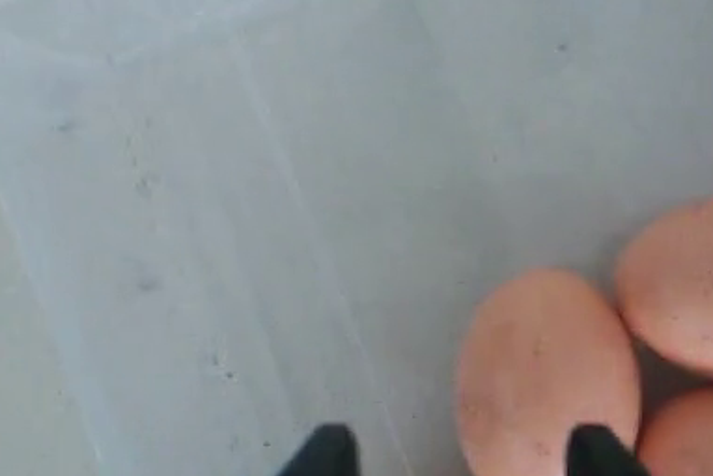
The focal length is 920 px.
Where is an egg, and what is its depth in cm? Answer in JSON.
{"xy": [549, 363], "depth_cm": 19.5}
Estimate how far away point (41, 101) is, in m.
0.25
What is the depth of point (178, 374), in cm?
24.7
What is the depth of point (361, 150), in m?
0.24
